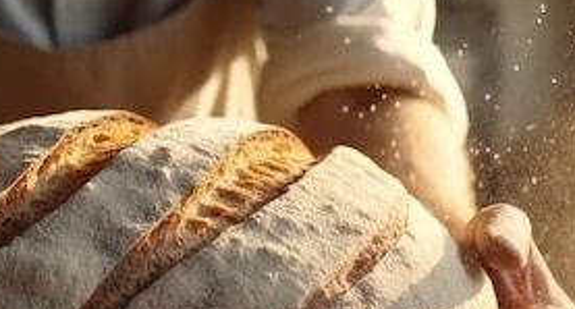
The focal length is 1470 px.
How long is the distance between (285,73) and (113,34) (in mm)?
127

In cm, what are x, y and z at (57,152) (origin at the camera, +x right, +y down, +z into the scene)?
(-11, 0, 68)

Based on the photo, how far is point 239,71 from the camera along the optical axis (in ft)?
2.68

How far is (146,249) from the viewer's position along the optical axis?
2.13ft

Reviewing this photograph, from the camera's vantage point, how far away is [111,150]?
0.70m

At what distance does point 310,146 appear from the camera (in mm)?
730

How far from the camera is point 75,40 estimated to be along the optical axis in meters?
0.82

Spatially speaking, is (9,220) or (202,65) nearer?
(9,220)

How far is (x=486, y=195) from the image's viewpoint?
0.66 m

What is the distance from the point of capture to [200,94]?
0.83m

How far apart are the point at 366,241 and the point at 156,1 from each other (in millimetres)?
235

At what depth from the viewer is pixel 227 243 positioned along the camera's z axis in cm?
66

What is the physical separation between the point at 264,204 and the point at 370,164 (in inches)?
2.3

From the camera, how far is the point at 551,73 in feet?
2.07

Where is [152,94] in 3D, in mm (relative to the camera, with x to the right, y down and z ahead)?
(-73, -33, 790)

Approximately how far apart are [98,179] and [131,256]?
0.16ft

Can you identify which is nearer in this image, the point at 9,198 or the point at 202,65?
the point at 9,198

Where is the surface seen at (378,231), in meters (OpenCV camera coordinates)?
(0.04, 0.04, 0.68)

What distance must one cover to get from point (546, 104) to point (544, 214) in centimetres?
5

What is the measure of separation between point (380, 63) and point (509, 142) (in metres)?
0.08
